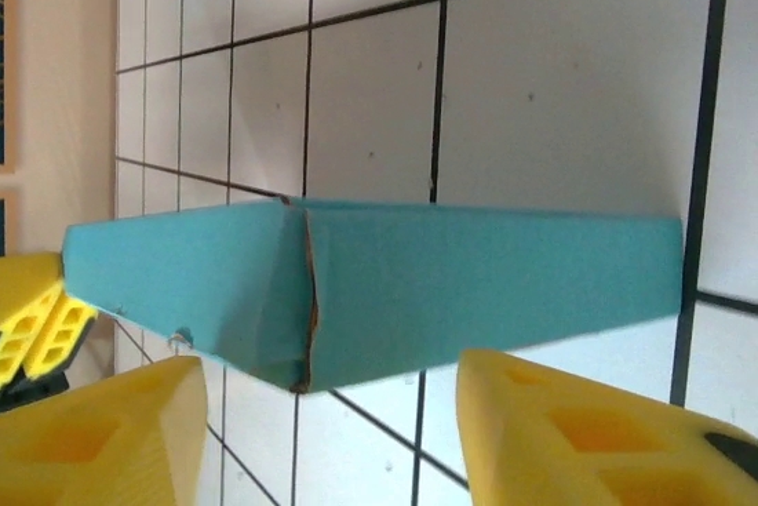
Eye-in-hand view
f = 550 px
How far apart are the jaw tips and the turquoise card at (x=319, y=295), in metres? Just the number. 0.018
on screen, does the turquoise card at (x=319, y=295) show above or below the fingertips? above
